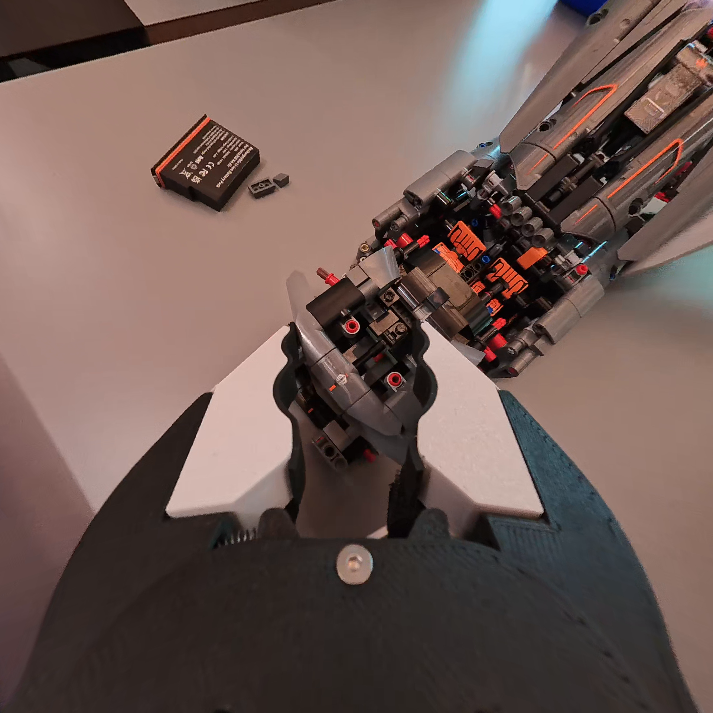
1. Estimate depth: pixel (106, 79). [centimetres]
The camera is 20 cm from pixel (106, 79).
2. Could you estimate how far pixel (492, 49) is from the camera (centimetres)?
Approximately 29 cm.
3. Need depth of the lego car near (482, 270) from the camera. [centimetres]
Roughly 17 cm.
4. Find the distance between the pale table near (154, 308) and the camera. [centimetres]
Somewhere near 17 cm.
